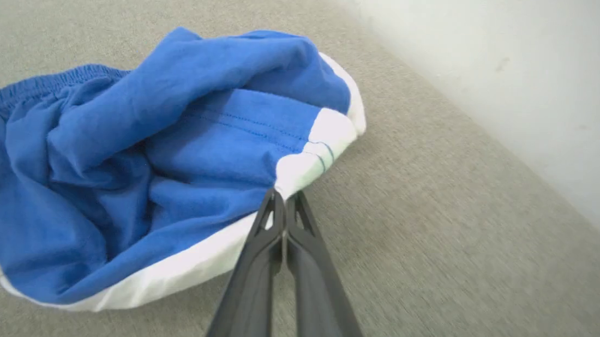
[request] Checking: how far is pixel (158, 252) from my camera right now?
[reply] About 13.0 cm.
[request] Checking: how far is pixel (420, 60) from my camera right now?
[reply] About 38.0 cm.
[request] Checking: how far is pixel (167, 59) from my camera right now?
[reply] About 15.1 cm.
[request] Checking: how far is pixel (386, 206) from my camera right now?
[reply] About 22.8 cm.
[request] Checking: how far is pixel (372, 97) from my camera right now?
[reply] About 29.7 cm.
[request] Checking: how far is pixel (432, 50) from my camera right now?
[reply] About 35.8 cm.
